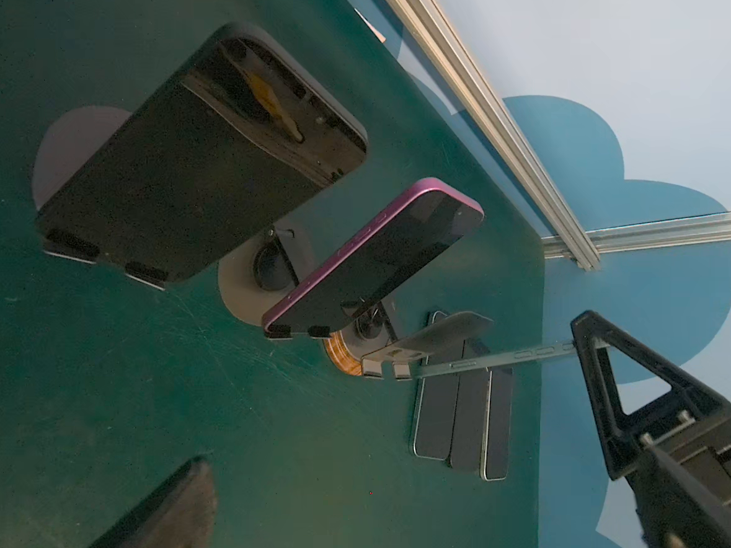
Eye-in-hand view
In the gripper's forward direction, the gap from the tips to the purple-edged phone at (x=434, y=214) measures 0.152 m.
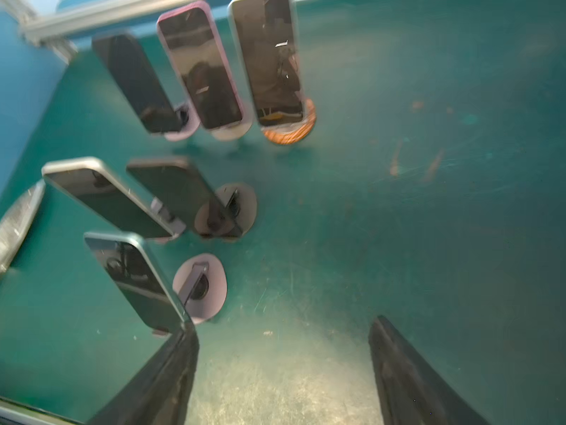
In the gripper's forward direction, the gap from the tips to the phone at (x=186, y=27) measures 0.296 m.
